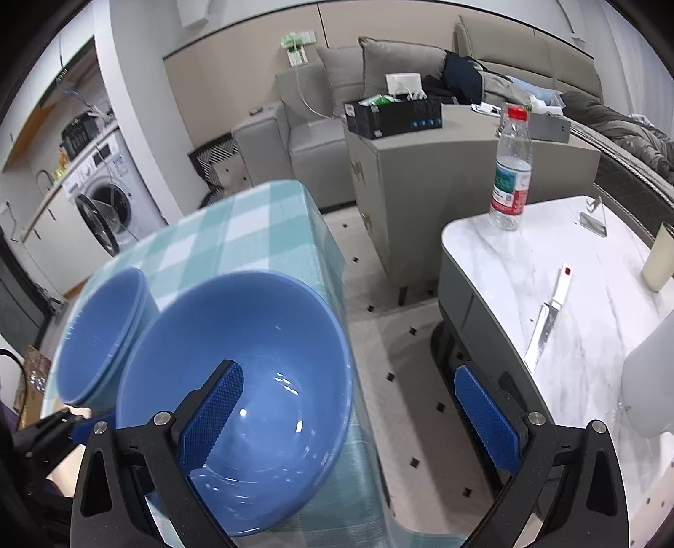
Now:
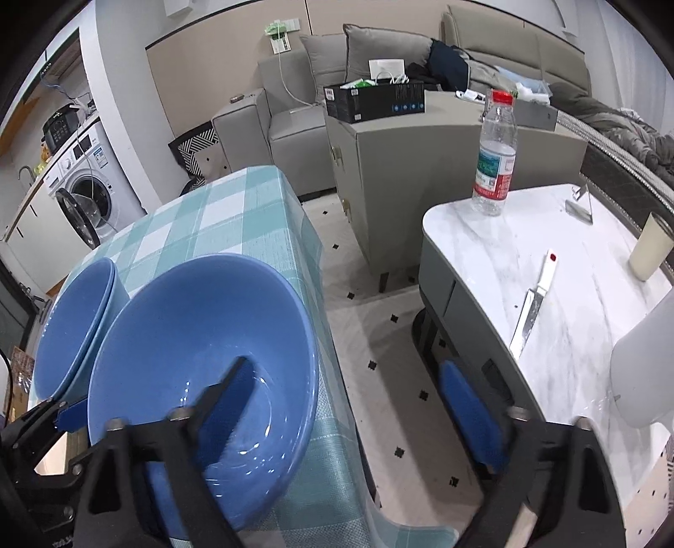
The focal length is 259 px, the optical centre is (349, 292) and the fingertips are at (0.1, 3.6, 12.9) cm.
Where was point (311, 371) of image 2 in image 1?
[347, 381]
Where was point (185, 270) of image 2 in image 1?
[216, 284]
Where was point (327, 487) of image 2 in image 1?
[351, 490]
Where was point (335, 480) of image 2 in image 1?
[358, 484]
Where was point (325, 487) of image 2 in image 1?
[349, 490]
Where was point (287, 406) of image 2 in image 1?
[318, 413]
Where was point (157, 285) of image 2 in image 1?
[189, 297]
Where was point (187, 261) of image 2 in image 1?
[218, 275]
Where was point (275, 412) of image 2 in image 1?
[306, 419]
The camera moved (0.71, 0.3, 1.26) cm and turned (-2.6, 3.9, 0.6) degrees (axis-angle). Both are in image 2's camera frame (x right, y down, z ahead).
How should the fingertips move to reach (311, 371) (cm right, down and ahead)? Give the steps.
Match in image 1: (347, 381)
Lens distortion: too large to triangulate
Estimated depth ≈ 9.8 cm
Right of the camera = (x - centre x) * depth / focal length = (311 - 349) * 9.8 / 259 = -1.4 cm
Down from the camera = (y - centre y) * depth / focal length = (371 - 292) * 9.8 / 259 = 3.0 cm
Offset = (right, down, depth) - fingertips = (-1.4, 3.0, 9.8) - (0.1, 3.6, 12.9) = (-1.5, -0.6, -3.1) cm
Between the fingers? maybe
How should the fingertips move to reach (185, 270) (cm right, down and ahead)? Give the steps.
Match in image 1: (216, 284)
Lens distortion: too large to triangulate
Estimated depth ≈ 15.5 cm
Right of the camera ≈ -11.5 cm
Down from the camera ≈ -1.5 cm
Offset = (right, down, depth) - fingertips = (-11.5, -1.5, 15.5) - (0.1, 3.6, 12.9) = (-11.6, -5.1, 2.6) cm
Between the fingers? no
